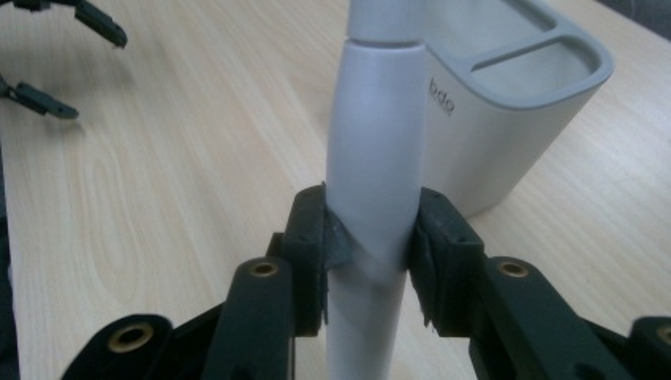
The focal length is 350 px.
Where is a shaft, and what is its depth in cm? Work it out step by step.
Position in the image: (372, 182)
Opposite edges: (326, 186), (420, 192)
Size in the image = sqrt((420 - 326)^2 + (192 - 186)^2) = 94 px
Real size ≈ 2.3 cm
Depth = focal length * real size / size in the image = 350 * 2.3 / 94 = 8.6 cm
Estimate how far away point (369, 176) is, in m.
0.080
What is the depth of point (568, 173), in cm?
26.3
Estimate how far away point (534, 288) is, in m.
0.062
